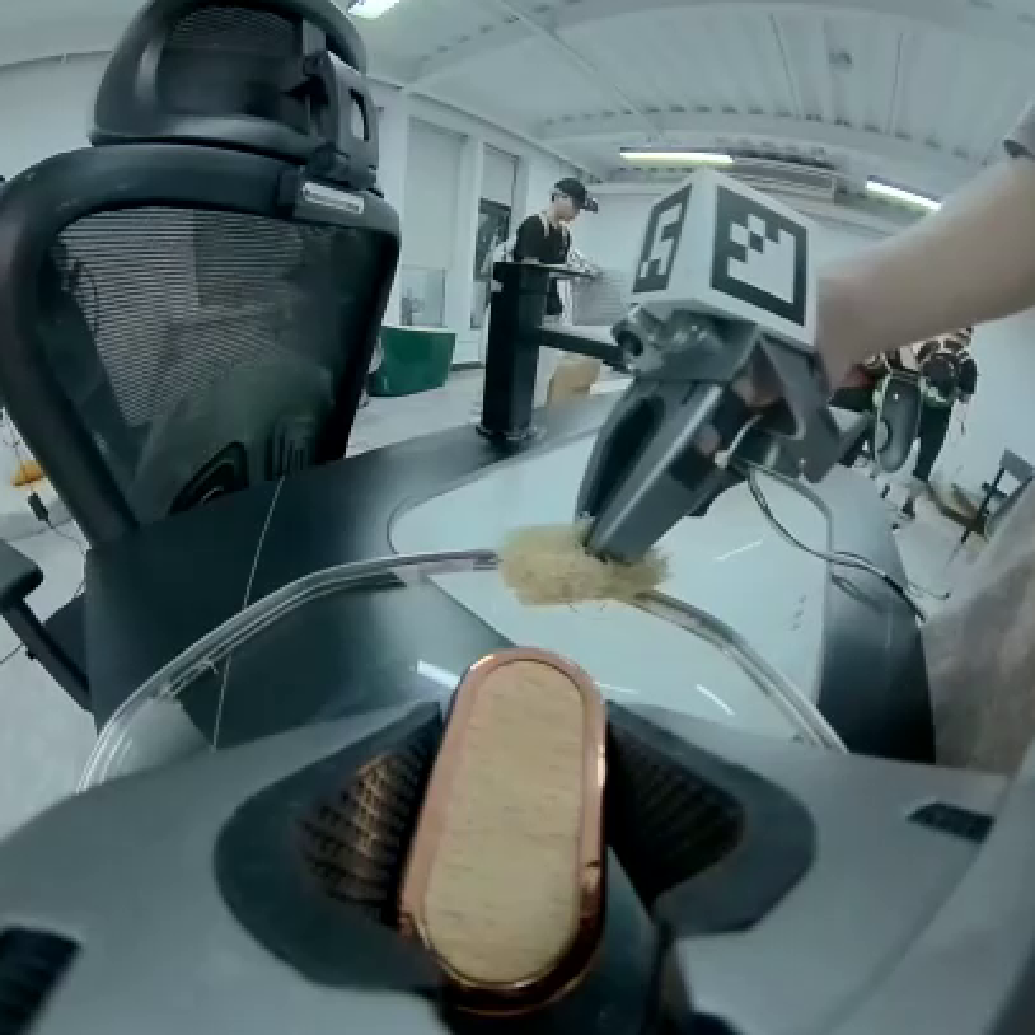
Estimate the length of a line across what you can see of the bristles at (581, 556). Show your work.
True span ≈ 4.3 cm
Endpoints: (580, 522), (583, 603)
Span in the image = √((583 − 580)² + (603 − 522)²) = 81 px
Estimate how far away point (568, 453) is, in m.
0.411
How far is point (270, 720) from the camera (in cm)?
13.5
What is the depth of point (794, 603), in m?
0.237
